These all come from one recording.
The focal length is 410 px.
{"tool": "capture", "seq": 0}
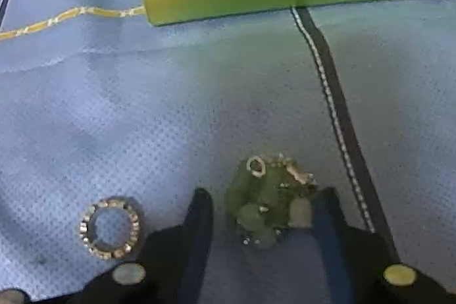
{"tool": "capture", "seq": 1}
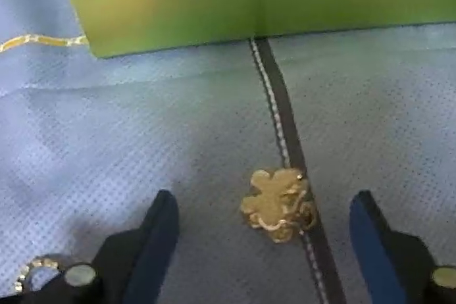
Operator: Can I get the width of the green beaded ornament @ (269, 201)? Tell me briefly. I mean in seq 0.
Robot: roughly 0.023 meters
